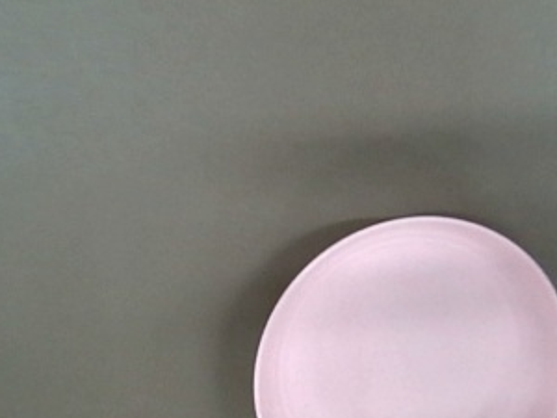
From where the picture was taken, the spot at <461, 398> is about 45.3 cm away.
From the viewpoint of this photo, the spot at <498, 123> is 43.4 cm away.
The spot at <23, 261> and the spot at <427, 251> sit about 23.6 cm from each other.
